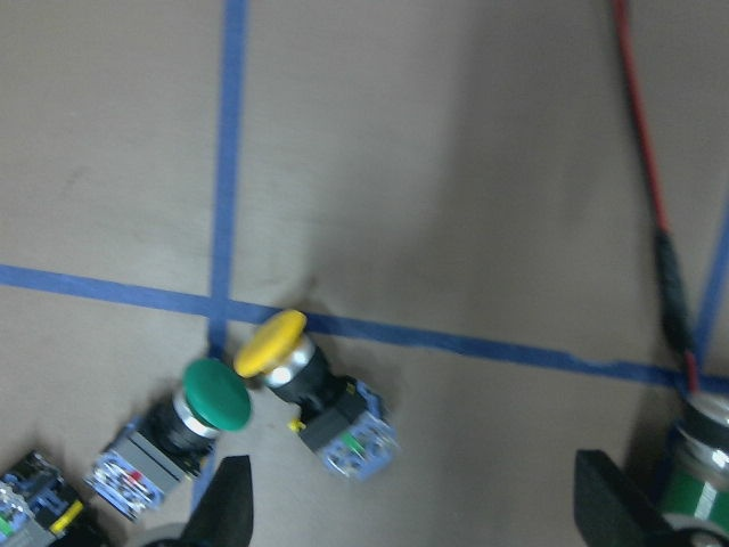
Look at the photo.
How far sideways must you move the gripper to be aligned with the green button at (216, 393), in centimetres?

Left 8.0 centimetres.

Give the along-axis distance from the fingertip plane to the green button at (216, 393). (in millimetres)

About 74 millimetres.

